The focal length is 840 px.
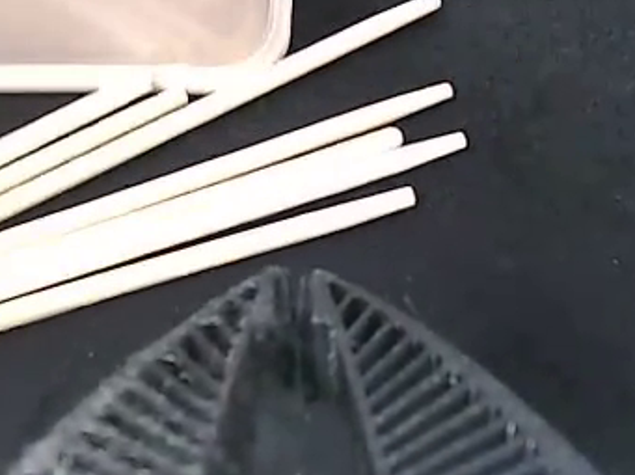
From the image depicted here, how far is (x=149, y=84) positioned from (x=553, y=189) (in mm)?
102

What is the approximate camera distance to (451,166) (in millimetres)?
201

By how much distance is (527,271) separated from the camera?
188 mm

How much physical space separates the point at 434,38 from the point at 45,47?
0.10 meters

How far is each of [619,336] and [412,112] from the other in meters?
0.07

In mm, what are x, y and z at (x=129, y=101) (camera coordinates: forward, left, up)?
(213, 47, 34)

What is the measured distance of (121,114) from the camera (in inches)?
8.22

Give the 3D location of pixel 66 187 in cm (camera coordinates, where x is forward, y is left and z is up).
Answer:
(20.3, 5.9, 1.2)

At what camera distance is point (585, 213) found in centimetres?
19.3

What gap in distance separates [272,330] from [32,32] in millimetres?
116

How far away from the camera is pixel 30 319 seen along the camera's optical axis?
191mm

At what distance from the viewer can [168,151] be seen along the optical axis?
0.21 m

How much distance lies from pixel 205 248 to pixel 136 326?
2.3 cm

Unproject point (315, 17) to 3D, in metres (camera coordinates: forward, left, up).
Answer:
(0.222, 0.001, 0.059)

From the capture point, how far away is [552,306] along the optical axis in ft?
0.60

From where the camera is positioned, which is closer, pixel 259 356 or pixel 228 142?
pixel 259 356

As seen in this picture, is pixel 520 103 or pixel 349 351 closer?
pixel 349 351

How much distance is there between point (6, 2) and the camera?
0.19 meters

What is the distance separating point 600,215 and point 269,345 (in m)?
0.10

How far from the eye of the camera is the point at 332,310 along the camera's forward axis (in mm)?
124
